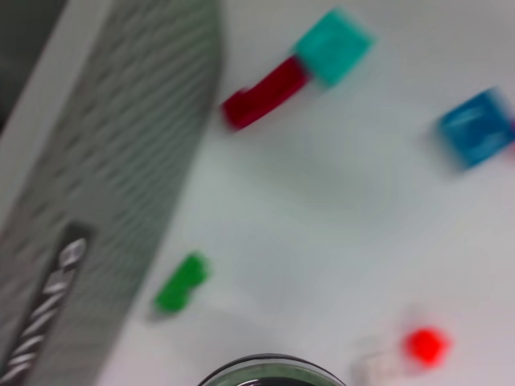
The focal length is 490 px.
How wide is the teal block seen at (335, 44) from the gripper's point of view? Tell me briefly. The teal block seen at (335, 44): about 3.6 cm.
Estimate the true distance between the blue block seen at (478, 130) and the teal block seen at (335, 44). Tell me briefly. My estimate is 8.9 cm.
